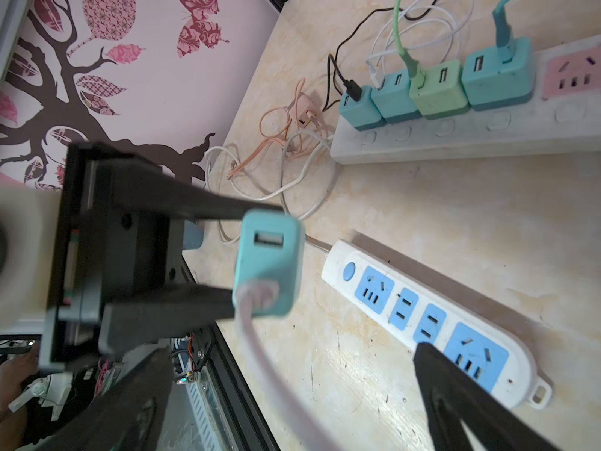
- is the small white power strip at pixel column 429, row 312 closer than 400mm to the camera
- Yes
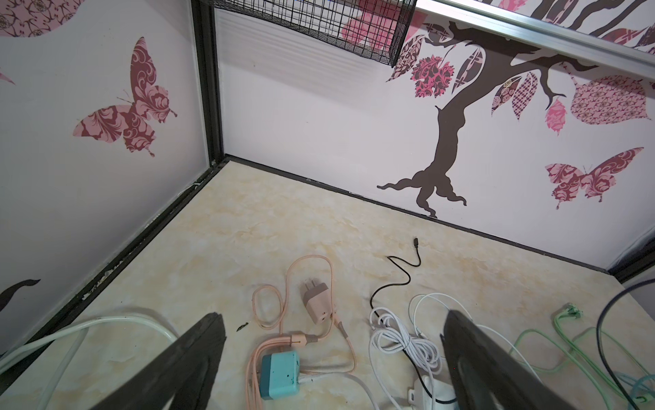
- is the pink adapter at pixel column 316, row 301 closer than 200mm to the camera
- No
